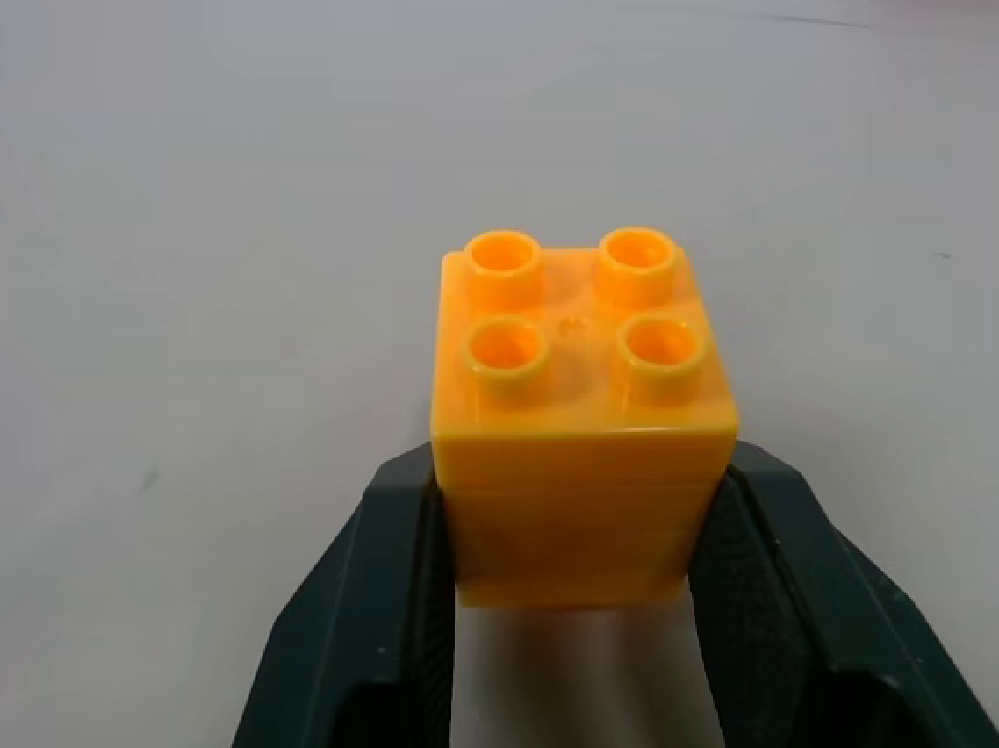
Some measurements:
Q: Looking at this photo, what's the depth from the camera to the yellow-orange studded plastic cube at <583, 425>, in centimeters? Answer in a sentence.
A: The distance between the lens and the yellow-orange studded plastic cube at <583, 425> is 7 centimeters.
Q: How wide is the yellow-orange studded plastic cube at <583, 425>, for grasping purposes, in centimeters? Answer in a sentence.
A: From the image, the width of the yellow-orange studded plastic cube at <583, 425> is estimated at 3 centimeters.
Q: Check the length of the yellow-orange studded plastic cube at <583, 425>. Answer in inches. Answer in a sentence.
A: Based on the photo, the length of the yellow-orange studded plastic cube at <583, 425> is estimated at 2 inches.
